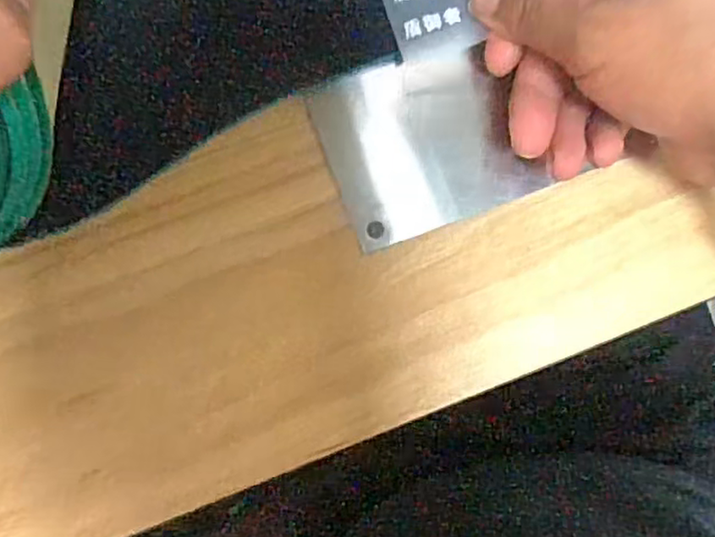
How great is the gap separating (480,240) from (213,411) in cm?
12.8

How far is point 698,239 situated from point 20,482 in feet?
0.943

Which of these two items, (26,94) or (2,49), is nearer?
(2,49)

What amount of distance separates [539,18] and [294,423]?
6.91 inches

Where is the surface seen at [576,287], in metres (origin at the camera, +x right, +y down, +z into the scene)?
(0.090, 0.008, 0.261)

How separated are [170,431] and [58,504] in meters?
0.050

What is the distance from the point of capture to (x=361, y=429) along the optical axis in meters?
0.260

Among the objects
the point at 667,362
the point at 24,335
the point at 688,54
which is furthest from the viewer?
the point at 667,362

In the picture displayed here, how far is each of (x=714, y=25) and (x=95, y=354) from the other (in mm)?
242

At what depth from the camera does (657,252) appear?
265 mm

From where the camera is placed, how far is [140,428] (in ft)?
0.863

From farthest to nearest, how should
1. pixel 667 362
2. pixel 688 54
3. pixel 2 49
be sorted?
pixel 667 362
pixel 688 54
pixel 2 49

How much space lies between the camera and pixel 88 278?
26.0cm

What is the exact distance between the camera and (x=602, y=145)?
9.16 inches

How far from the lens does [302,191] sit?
10.31 inches

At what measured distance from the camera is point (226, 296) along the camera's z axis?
262 millimetres

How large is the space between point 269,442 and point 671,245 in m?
0.184

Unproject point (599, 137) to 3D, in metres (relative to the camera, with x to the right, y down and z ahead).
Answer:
(0.087, -0.047, 0.233)

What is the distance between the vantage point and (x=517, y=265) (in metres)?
0.260

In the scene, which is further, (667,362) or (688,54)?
(667,362)

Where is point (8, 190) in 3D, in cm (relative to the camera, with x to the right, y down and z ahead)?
(-11.1, -2.5, 21.4)

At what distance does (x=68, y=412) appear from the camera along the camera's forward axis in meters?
0.260
